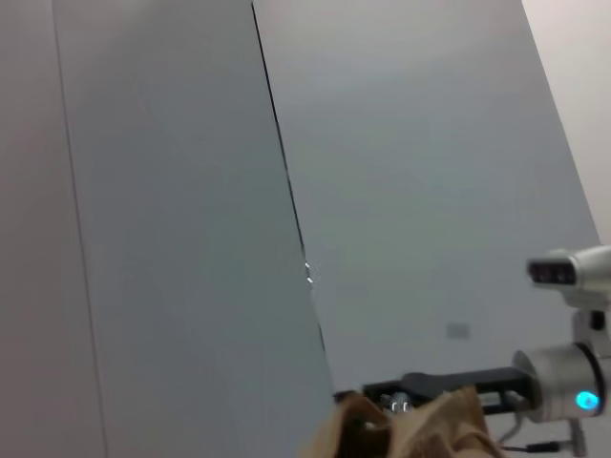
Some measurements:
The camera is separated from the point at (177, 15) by 83.1 cm.
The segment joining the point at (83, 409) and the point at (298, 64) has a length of 66.9 cm.
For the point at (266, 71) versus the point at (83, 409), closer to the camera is the point at (83, 409).
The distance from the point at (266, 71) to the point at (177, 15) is 21.3 cm.
